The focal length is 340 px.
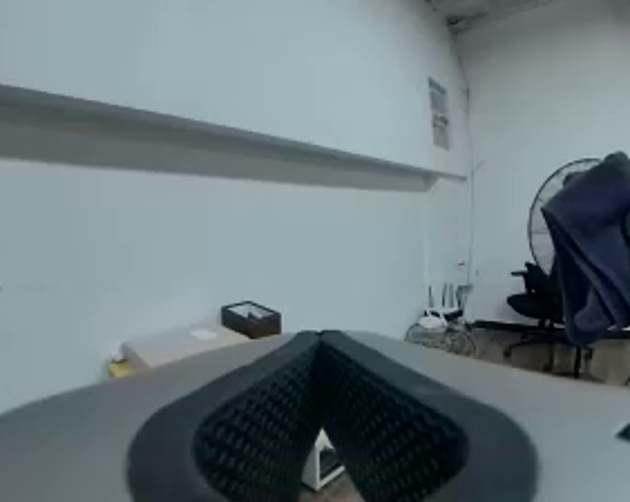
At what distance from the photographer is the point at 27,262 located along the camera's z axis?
2.523 ft

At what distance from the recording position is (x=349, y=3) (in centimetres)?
148.0

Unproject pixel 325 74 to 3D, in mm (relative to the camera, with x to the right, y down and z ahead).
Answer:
(46, -785, 1371)

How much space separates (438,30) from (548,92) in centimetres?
113.0

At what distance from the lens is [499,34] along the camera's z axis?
2.527 m

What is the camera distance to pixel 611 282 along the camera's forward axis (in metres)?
0.203

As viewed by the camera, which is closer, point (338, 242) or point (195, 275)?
point (195, 275)

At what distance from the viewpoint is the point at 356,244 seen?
74.32 inches

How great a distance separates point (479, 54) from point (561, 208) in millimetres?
3357

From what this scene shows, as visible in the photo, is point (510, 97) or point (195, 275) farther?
point (510, 97)

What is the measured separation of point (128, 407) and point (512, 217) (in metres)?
3.192

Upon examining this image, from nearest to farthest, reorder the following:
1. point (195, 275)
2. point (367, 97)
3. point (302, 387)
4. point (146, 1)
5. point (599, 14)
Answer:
point (302, 387)
point (146, 1)
point (195, 275)
point (367, 97)
point (599, 14)

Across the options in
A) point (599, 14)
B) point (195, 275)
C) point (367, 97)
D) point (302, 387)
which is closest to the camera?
point (302, 387)

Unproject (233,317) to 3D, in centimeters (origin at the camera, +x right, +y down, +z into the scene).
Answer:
(-29.0, 24.6, 122.4)

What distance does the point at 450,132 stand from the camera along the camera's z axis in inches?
100.50

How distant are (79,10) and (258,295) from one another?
1162mm

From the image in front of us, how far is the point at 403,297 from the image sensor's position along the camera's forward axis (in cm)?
233.5

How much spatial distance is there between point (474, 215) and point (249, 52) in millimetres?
2555

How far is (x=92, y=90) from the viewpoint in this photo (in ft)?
2.302

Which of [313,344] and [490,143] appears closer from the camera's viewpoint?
[313,344]

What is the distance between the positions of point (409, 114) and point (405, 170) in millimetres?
400

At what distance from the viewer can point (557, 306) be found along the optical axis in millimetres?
2255

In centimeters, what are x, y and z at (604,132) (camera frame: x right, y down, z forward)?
(238.7, -84.6, 214.9)
